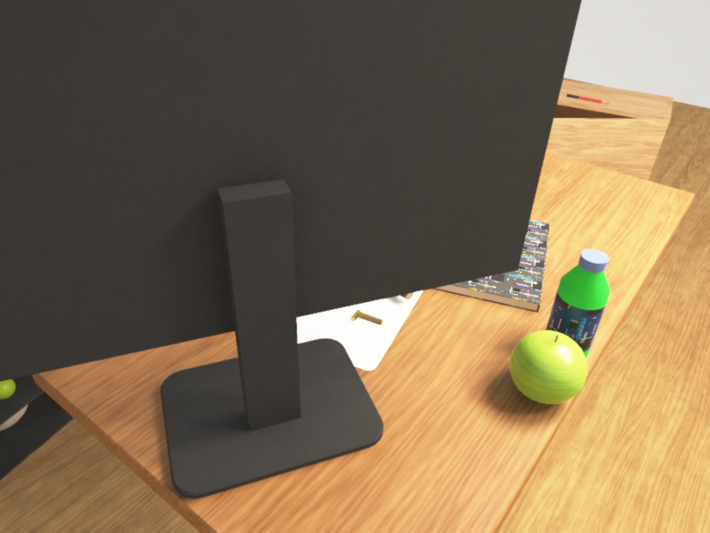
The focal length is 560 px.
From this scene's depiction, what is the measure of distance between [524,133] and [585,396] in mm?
1584

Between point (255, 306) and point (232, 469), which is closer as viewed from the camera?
point (255, 306)

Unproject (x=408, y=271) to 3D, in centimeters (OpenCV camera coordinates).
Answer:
(5.5, 0.5, 58.1)

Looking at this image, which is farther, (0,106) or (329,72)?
(329,72)

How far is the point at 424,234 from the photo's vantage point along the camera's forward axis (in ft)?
1.839

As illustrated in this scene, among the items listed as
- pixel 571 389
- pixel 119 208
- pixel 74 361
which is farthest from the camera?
pixel 571 389

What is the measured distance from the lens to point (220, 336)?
0.723 metres

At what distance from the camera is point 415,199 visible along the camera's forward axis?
0.533m

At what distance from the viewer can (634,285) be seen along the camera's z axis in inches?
33.06

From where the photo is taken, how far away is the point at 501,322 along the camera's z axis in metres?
0.761

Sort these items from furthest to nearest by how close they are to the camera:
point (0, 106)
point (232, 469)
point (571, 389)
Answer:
1. point (571, 389)
2. point (232, 469)
3. point (0, 106)

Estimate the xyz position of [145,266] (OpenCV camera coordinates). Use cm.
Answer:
(-17.5, 0.0, 47.0)

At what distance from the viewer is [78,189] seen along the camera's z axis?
416 millimetres

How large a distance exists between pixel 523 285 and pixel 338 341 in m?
0.287

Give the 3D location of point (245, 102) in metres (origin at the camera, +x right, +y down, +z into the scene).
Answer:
(-0.083, -0.123, 0.425)

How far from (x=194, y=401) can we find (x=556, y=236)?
64.3 centimetres

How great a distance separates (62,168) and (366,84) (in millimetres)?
236

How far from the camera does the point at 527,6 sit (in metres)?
0.465

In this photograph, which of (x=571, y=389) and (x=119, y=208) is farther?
(x=571, y=389)

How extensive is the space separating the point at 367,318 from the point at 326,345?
7.9 centimetres

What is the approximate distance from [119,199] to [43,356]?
16.3 cm

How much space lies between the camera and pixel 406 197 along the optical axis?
1.731 ft

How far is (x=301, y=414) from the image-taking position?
2.000 ft
